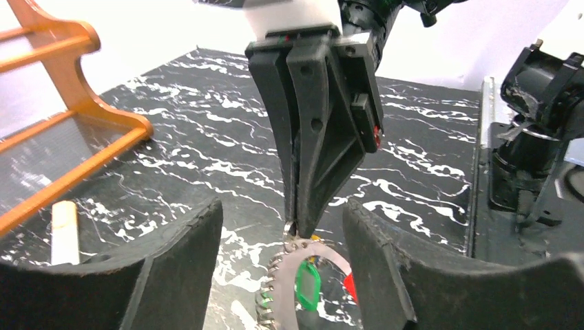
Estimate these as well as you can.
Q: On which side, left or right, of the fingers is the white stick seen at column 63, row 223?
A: Left
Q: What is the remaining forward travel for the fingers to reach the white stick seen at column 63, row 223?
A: 8.0 cm
